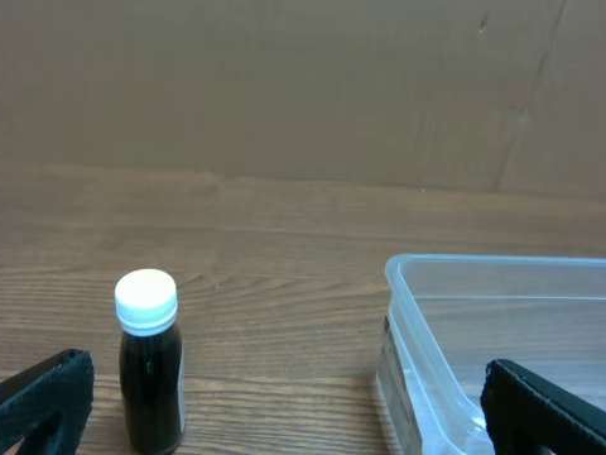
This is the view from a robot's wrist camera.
Tell me the along-axis distance from the gripper's tips to the white cap @ (147, 301). Use m.
~0.09 m
How far should the end effector advance along its axis to be level with the container @ (583, 317), in m?
~0.21 m
How big is the sideways gap from the hand to the container @ (583, 317), and which way, in m?
right: 0.26 m
Does aligning the hand with the white cap @ (147, 301) involve moving right? True or false?
false
